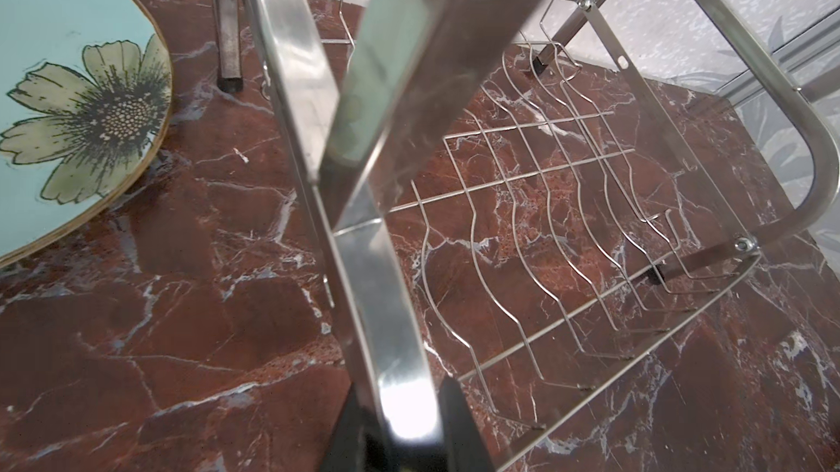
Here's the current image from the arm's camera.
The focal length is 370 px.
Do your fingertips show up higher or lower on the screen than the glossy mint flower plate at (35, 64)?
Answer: In the image, the fingertips appear lower than the glossy mint flower plate at (35, 64).
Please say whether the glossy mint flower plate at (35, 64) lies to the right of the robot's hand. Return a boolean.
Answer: False
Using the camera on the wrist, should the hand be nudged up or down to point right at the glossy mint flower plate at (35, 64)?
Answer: Shift up, then it points at the glossy mint flower plate at (35, 64).
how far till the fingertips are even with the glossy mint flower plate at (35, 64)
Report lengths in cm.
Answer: About 14.7 centimetres.
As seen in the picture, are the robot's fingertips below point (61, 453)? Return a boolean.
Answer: False.
